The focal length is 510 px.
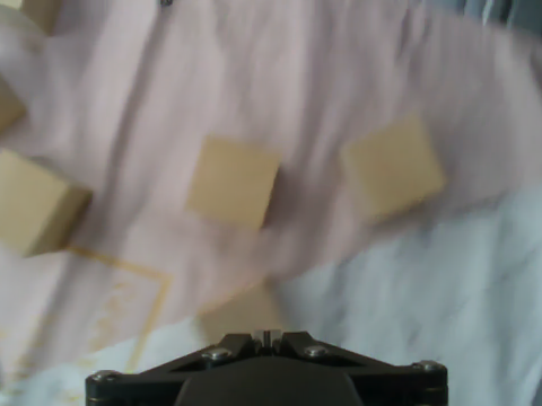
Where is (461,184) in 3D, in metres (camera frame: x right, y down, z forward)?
(0.162, -0.016, 0.434)

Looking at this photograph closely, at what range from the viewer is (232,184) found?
0.37 m

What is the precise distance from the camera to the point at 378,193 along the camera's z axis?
0.38 metres

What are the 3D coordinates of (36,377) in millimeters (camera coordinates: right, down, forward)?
(-190, 141, 418)

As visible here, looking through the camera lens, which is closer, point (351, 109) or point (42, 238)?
point (42, 238)

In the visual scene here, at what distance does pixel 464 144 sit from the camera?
1.428 ft

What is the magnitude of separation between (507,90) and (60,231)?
38.9cm

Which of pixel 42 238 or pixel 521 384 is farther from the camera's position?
pixel 521 384

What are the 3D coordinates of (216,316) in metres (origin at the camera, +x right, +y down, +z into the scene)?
(-0.041, 0.086, 0.386)

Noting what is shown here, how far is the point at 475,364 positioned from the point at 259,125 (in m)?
0.27

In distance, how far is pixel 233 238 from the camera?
1.397ft

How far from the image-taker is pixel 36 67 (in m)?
0.43

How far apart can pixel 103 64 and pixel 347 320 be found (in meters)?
0.30

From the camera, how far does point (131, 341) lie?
1.383 feet

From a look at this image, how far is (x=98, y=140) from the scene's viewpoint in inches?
16.88

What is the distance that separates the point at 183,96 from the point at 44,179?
131 mm

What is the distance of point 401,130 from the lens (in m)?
0.39

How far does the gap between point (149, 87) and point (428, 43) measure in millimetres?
243

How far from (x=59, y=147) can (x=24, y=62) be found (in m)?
0.08

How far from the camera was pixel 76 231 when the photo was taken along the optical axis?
42.5 centimetres
